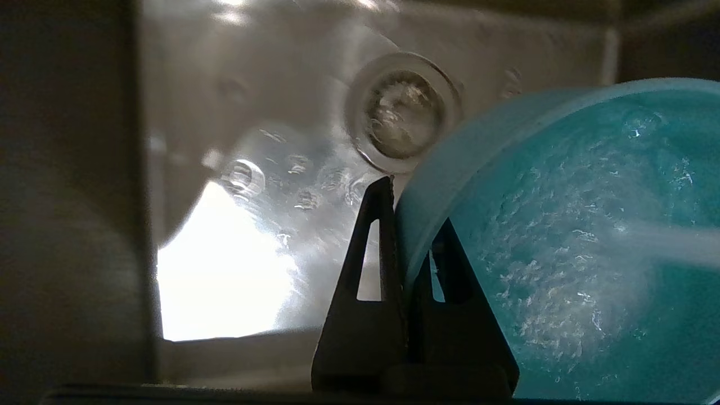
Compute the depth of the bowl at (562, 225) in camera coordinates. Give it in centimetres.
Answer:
Maybe 15 centimetres.
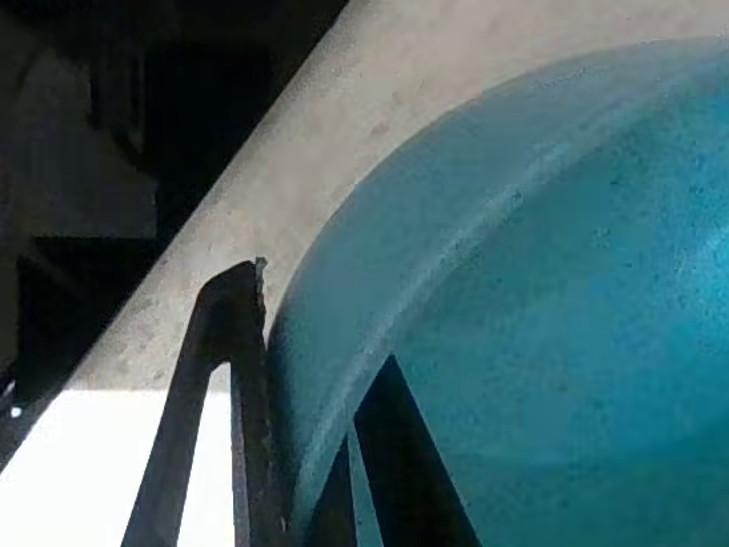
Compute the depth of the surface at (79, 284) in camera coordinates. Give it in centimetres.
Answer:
Maybe 16 centimetres.
